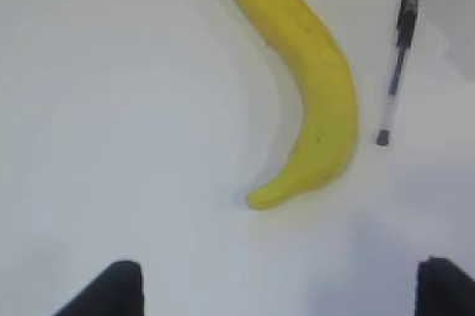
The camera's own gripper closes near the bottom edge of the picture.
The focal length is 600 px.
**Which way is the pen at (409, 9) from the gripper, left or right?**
Right, that's it.

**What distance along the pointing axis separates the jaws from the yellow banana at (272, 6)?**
About 322 millimeters along the axis.

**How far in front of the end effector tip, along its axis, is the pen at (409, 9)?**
About 362 millimeters, forward only.

